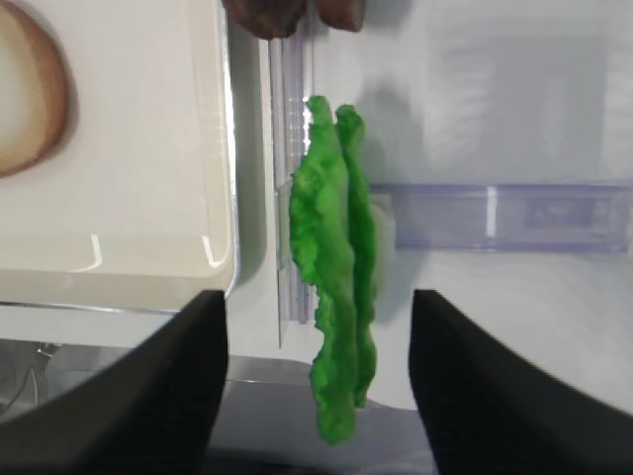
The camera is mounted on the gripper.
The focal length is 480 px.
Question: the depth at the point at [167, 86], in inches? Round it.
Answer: The point at [167, 86] lies at roughly 10 inches from the camera.

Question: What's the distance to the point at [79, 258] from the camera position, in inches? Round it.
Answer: The camera is separated from the point at [79, 258] by 11 inches.

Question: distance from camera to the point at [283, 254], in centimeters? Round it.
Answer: The estimated depth of the point at [283, 254] from the camera is 26 centimeters.

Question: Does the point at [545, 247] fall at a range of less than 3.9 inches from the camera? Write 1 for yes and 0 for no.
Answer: 0

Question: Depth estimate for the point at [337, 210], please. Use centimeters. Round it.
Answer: In camera coordinates, the point at [337, 210] has a depth of 13 centimeters.

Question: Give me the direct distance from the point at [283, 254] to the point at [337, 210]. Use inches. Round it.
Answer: Straight-line distance, the point at [283, 254] to the point at [337, 210]: 5 inches.

